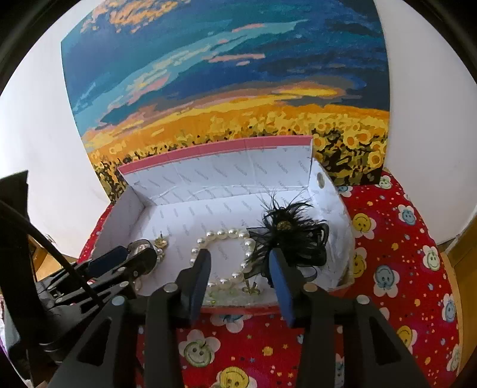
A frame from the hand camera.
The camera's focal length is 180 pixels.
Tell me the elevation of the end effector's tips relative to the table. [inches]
2.3 inches
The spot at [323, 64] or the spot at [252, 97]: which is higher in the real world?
the spot at [323, 64]
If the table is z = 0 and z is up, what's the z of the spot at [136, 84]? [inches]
7.5 inches
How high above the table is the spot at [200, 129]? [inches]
4.0 inches
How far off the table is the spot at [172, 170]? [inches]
2.4 inches
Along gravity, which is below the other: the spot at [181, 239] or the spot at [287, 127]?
the spot at [181, 239]
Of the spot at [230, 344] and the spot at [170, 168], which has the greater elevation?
the spot at [170, 168]
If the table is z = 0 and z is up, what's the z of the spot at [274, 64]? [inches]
6.6 inches
